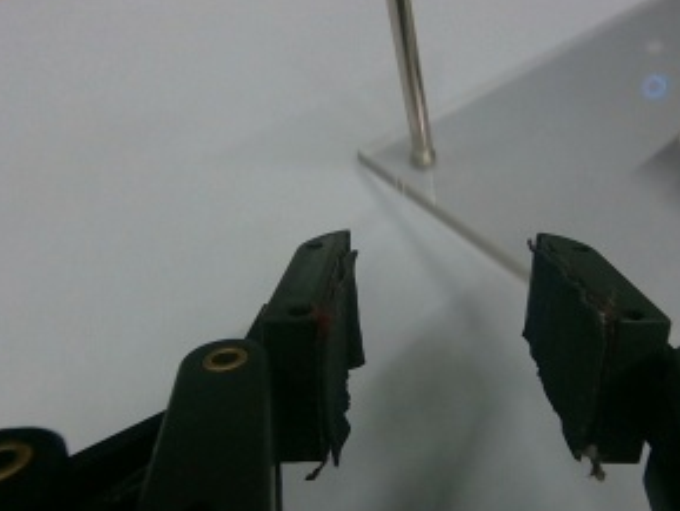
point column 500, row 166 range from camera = 0.156 m.
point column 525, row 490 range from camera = 0.102 m.
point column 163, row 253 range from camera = 0.150 m.
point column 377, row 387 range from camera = 0.119 m.
